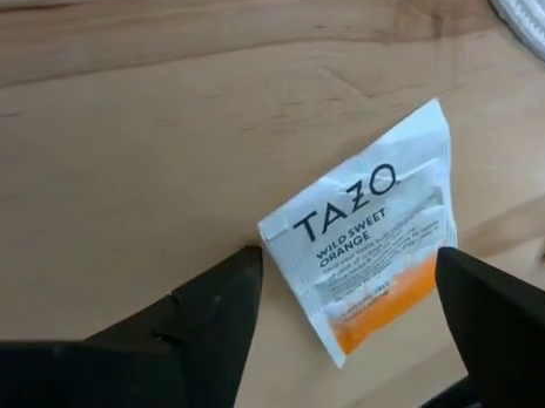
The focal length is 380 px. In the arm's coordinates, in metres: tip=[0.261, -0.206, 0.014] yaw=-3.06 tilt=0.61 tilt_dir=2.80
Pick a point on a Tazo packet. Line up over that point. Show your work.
Tazo packet: pixel (354, 237)
Going straight down, the gripper lands at: (332, 243)
Error right in the image ≈ 0.008 m
Error up in the image ≈ -0.001 m
Image right, in the arm's axes = (cos(yaw), sin(yaw)) = (cos(-3.06), sin(-3.06)) = (-0.997, -0.082)
Image up, in the arm's axes = (-sin(yaw), cos(yaw)) = (0.082, -0.997)
Move = error right × image right + error up × image up = 0.008 × (-0.997, -0.082) + (-0.001) × (0.082, -0.997) = (-0.008, 0.000) m
Goal = tip + move = (0.261, -0.206) + (-0.008, 0.000) = (0.253, -0.206) m
Distance to move = √((-0.008)² + 0.000²) = 0.008 m
Lined up before the move (within 0.02 m)? 0.008 < 0.02, so yes
